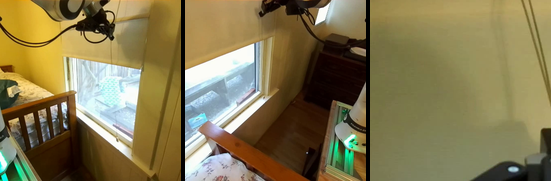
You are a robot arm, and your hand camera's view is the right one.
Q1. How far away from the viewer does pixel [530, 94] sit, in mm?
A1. 214mm

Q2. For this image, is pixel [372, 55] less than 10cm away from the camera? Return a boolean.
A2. false

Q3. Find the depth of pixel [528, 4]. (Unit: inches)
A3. 9.5in

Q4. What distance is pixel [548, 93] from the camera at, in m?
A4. 0.212m

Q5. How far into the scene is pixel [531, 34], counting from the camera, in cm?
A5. 23.2cm

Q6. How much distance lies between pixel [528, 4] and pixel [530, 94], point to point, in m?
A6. 0.078m

